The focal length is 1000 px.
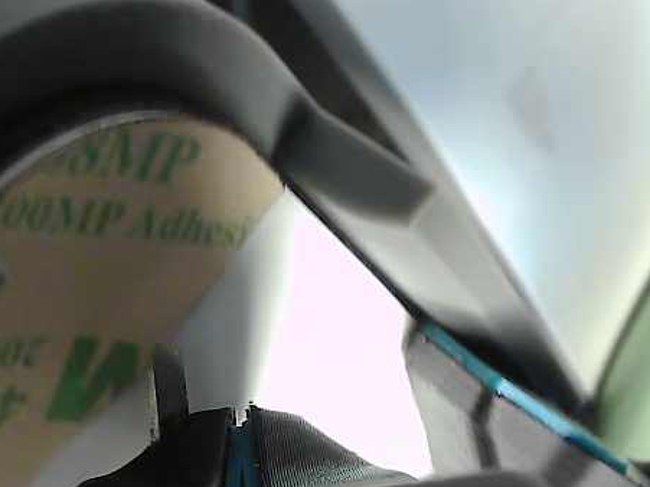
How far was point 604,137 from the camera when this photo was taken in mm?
387

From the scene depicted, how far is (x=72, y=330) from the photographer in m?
0.102

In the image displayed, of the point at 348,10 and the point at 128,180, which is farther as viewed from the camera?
the point at 348,10

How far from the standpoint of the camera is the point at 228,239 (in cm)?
11.1

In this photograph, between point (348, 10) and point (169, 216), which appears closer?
point (169, 216)

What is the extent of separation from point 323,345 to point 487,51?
193mm

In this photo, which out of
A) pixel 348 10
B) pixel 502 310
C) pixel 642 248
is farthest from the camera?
pixel 642 248

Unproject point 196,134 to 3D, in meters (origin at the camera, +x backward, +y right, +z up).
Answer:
(-0.099, -0.013, 0.011)

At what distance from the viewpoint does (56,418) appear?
4.22 inches

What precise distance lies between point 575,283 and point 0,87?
0.382 m

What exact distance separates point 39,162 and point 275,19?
0.173m

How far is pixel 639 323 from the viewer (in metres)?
0.517

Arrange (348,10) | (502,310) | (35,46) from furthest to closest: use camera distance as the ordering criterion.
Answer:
(348,10) → (502,310) → (35,46)

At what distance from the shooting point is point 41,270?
9.4cm

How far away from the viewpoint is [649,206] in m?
0.452

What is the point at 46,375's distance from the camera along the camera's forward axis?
0.102 metres

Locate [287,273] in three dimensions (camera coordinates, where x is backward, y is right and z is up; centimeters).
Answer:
(-12.3, -0.5, -0.4)

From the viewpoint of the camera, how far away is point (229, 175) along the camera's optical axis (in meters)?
0.106

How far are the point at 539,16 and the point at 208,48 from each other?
234 millimetres

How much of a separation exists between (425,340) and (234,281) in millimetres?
42

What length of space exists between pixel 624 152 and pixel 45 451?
1.124ft

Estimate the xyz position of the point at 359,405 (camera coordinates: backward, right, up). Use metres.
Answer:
(-0.153, 0.005, -0.025)

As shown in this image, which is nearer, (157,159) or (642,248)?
(157,159)
